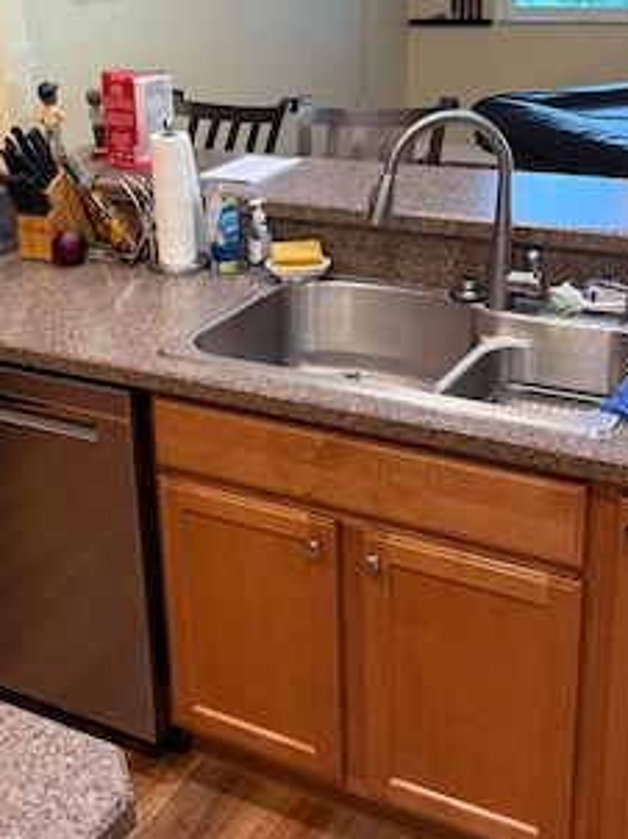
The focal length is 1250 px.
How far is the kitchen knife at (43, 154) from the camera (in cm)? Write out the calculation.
Edges: (36, 126), (50, 181)
Real span across the line of sight ≈ 12.7 cm
Apparent span = √((50 − 36)² + (181 − 126)²) = 57 px
Depth = focal length × real span / apparent span = 1250 × 12.7 / 57 = 278.5 cm
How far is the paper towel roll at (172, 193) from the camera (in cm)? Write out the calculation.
Edges: (171, 130), (181, 274)
Real span across the line of sight ≈ 30.6 cm
Apparent span = √((181 − 171)² + (274 − 130)²) = 144 px
Depth = focal length × real span / apparent span = 1250 × 30.6 / 144 = 265.6 cm
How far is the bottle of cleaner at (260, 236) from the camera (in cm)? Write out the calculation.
Edges: (262, 198), (257, 266)
Real span across the line of sight ≈ 14.5 cm
Apparent span = √((262 − 257)² + (266 − 198)²) = 68 px
Depth = focal length × real span / apparent span = 1250 × 14.5 / 68 = 266.5 cm
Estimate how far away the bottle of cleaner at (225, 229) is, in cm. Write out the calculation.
Edges: (226, 193), (225, 274)
Real span across the line of sight ≈ 17.2 cm
Apparent span = √((226 − 225)² + (274 − 193)²) = 81 px
Depth = focal length × real span / apparent span = 1250 × 17.2 / 81 = 265.4 cm
